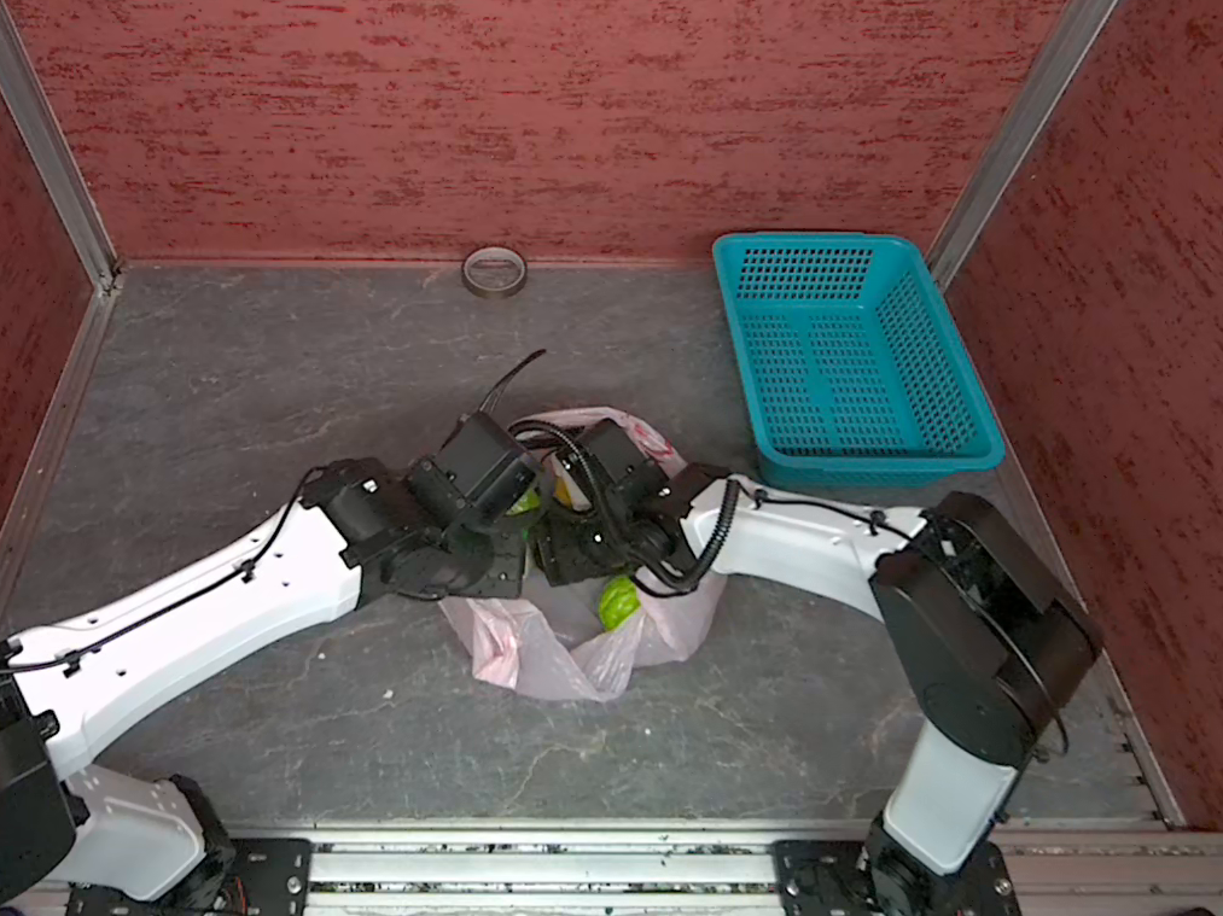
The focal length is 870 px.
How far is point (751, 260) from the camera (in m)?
1.156
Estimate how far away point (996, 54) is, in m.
1.030
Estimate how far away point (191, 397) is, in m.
1.097
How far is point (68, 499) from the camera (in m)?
1.008
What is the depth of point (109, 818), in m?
0.525
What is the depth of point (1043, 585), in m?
0.507
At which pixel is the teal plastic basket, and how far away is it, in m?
(856, 369), 1.130 m
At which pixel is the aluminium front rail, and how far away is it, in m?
(440, 886), 0.766 m
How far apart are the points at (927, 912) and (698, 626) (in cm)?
26.3
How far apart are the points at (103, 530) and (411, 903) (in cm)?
50.7
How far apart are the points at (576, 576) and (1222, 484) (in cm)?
59.7
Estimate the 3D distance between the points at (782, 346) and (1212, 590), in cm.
49.9
